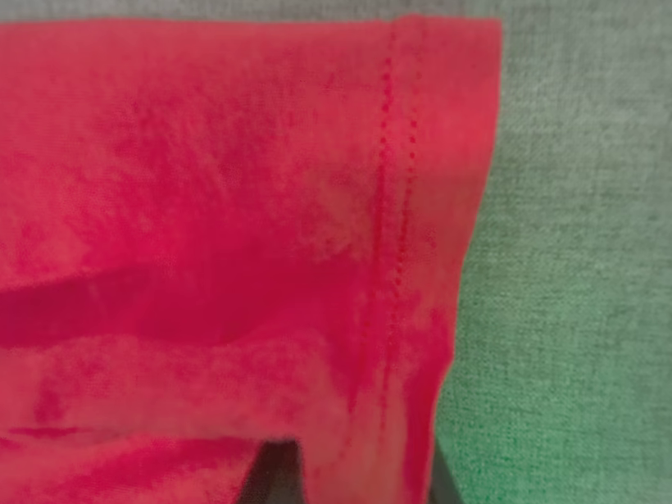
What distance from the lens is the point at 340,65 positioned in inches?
2.91

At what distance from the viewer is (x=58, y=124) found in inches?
3.27

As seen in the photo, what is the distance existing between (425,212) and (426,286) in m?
0.015

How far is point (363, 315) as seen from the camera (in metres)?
0.079

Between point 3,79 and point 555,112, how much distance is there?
0.361 ft

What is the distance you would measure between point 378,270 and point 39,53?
0.080 m

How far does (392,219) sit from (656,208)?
0.053 m

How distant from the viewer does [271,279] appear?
0.274 ft

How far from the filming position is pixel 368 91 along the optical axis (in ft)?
0.241

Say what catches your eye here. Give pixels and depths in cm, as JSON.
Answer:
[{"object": "garment", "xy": [150, 198], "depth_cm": 8.4}]

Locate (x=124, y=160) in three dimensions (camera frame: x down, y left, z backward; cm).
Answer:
(-1.8, 4.3, -8.3)

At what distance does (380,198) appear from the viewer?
0.249ft

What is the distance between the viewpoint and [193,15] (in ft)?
0.278

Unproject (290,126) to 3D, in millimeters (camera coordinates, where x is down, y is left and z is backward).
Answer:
(-23, 9, -77)

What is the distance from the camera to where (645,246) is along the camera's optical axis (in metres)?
0.078
